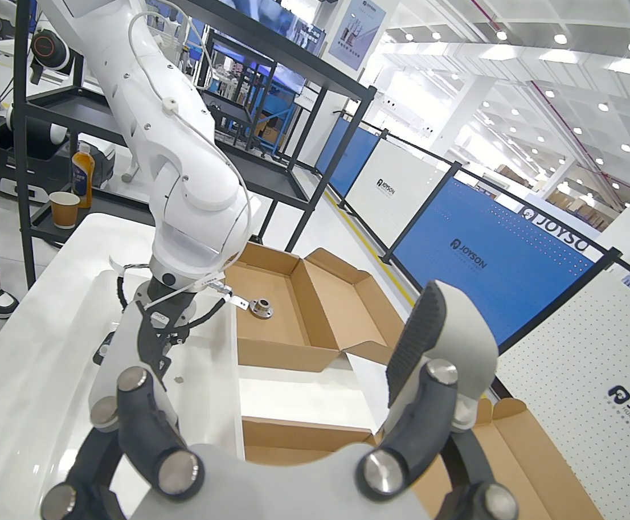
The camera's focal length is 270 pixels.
how about the spot at pixel <514, 331>, is it farther than 1 m from the camera Yep.
Which of the spot at pixel <430, 515> or the spot at pixel <449, 185> is the shorter distance from the camera? Tell me briefly. It's the spot at pixel <430, 515>.
What's the distance to the spot at pixel <19, 470> from the camera position (meters)? Tell me briefly. Its depth is about 0.21 m.
Tell me the distance from the camera to the spot at pixel <385, 180>. Answer in meters. Tell me briefly. Maybe 2.78 m.
Which would the camera see as farther away: the spot at pixel <458, 218> or the spot at pixel <127, 107>? Tell me briefly. It would be the spot at pixel <458, 218>.
How long would a straight line from the spot at pixel <449, 185> to the spot at pixel <19, 470> be (meters)? Tell me briefly. Roughly 2.73 m in a straight line.
I need the actual distance from the spot at pixel <385, 180> to the spot at pixel <514, 331>, not the on-screen one. Answer in meters. Tell me briefly. 1.69 m
